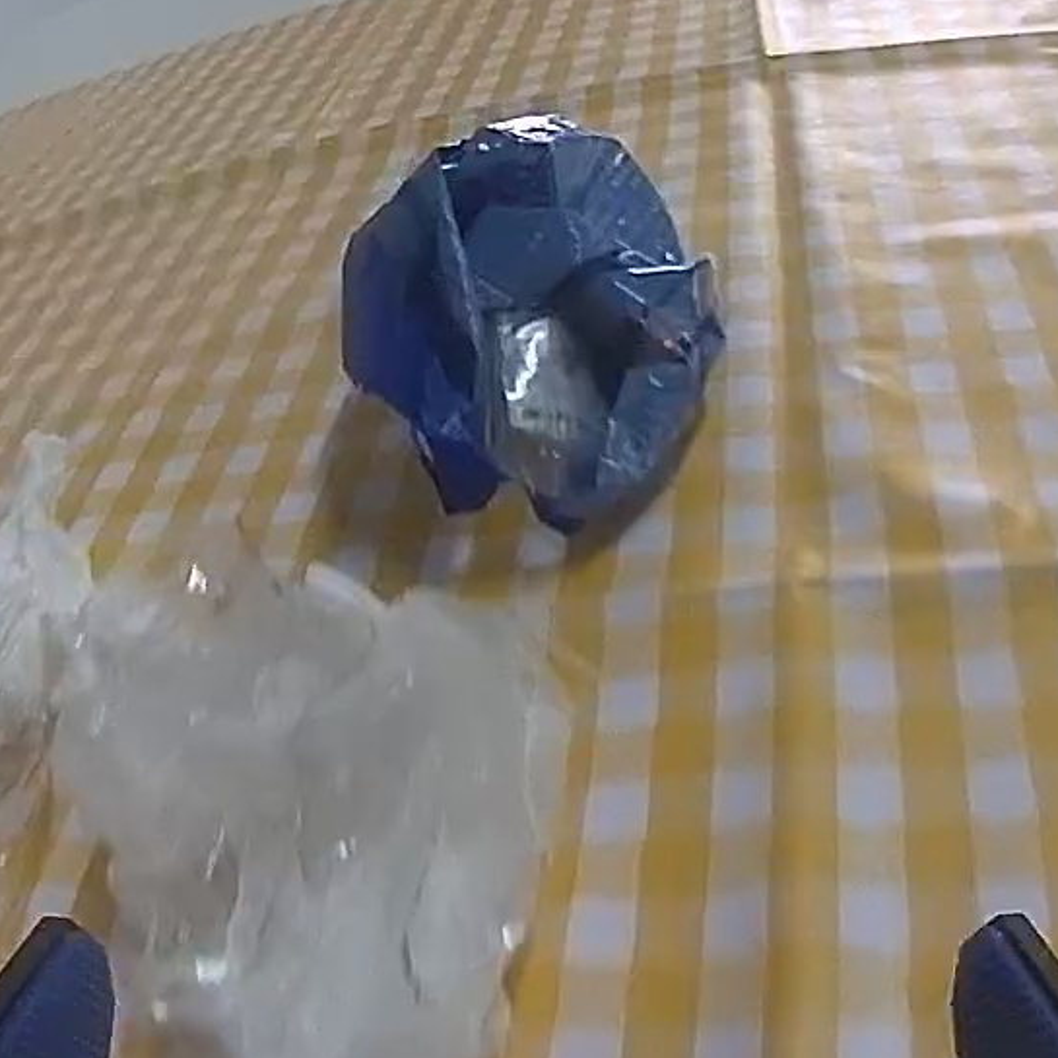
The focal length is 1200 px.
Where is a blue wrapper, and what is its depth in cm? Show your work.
Pixel: (534, 315)
Endpoints: (417, 167), (653, 487)
Apparent size = √((653 − 417)² + (487 − 167)²) = 398 px
Actual size ≈ 8.4 cm
Depth = focal length × actual size ÷ apparent size = 1200 × 8.4 ÷ 398 = 25.3 cm
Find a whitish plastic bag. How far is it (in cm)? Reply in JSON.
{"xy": [319, 779], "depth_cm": 16.1}
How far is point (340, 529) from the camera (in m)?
0.270
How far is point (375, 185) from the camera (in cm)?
40.9
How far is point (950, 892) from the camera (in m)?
0.170
